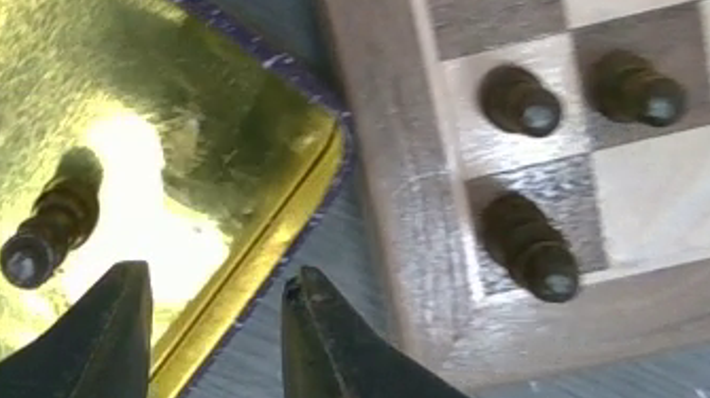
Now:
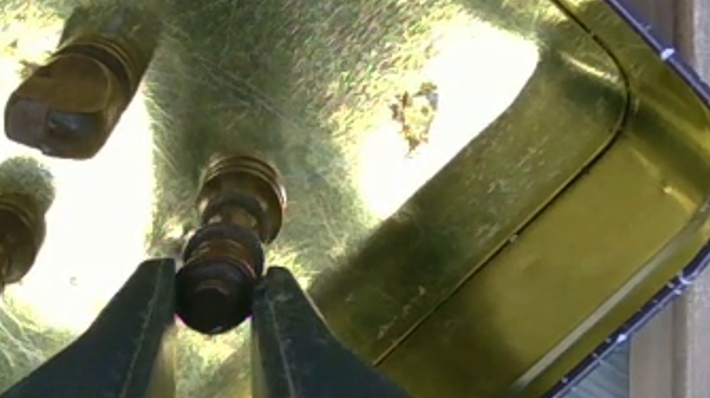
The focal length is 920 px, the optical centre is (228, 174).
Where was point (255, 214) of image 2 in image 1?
[71, 215]
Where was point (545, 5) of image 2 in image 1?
hidden
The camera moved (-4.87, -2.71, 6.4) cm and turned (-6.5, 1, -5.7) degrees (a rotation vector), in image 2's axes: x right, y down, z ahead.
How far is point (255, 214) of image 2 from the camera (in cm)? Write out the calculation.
In image 1: (71, 215)
Lens distortion: small
With the camera's turn undone = (71, 215) rotated by (6.5, -1, 5.7) degrees = (56, 94)
Disparity in x = 56 - 255 = -199 px
Pixels from centre = 56 - 228 = -172 px
Depth = (focal length * move right - pixels from centre * move ahead) / disparity = (920 * (-4.87) - (-172) * 6.4) / (-199) = (-4480.4 - (-1100.8)) / (-199) = -3379.6 / (-199) = 17.0 cm
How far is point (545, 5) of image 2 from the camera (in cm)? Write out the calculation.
In image 1: hidden, so can't triangulate
Depth ≈ 16.7 cm
